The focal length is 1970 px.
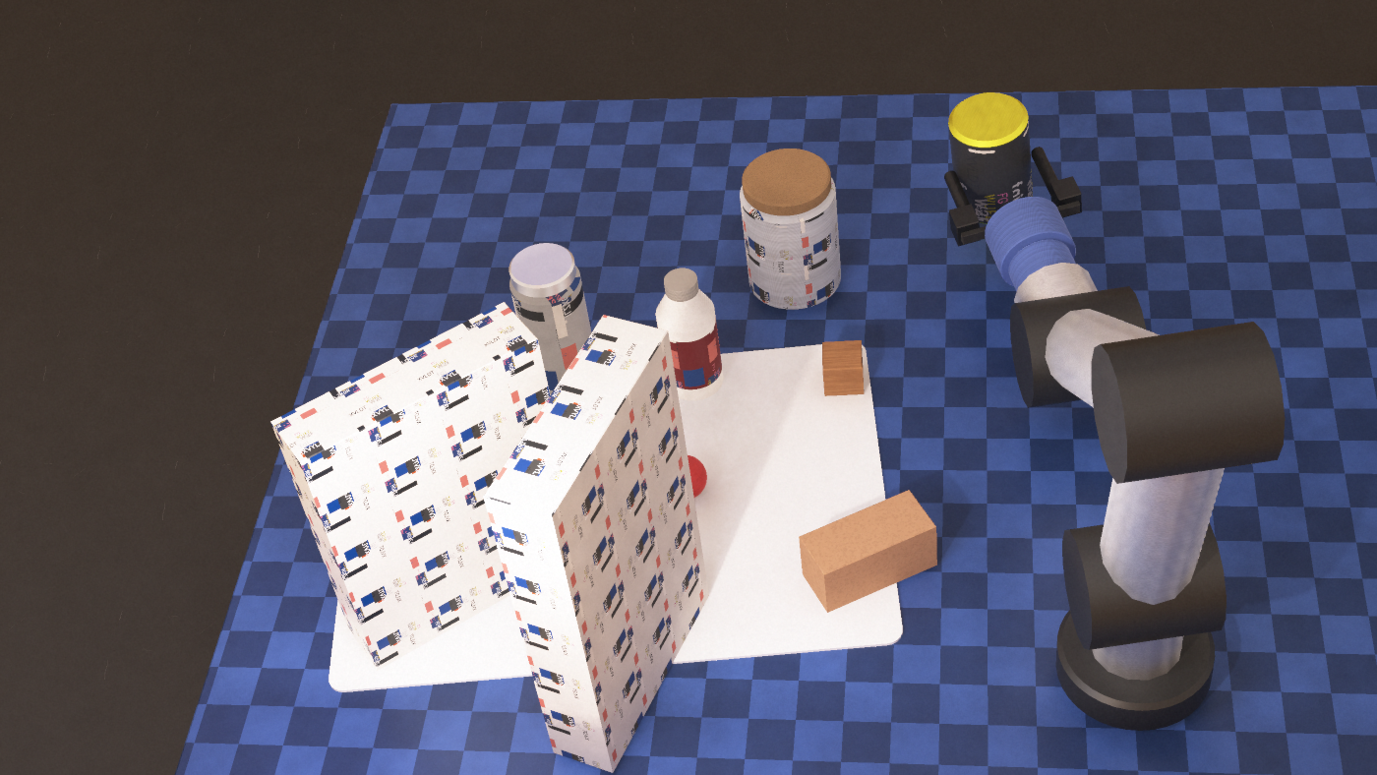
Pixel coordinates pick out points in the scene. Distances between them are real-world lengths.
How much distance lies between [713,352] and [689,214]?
25.9 centimetres

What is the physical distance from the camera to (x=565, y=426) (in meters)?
1.379

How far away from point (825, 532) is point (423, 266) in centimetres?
58.0

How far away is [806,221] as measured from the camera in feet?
5.933

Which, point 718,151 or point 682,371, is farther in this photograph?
point 718,151

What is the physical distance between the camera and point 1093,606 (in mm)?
1444

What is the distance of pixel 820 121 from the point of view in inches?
82.14

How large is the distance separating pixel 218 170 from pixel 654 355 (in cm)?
235.5

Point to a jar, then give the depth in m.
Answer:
(791, 228), 1.811 m

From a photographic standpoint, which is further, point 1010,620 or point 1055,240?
point 1055,240

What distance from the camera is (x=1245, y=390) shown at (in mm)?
1234

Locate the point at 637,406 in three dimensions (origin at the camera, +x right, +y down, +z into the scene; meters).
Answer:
(-0.036, 0.014, 1.416)

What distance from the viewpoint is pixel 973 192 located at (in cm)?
187.0

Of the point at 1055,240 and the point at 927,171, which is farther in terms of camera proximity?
the point at 927,171

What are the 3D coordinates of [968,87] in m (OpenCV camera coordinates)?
(0.503, -0.540, 3.537)

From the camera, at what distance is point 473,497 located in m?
1.584

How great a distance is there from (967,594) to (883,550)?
8.6 centimetres

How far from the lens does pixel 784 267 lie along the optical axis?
1.847 metres

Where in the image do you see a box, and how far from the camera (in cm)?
(868,551), 161.1 cm
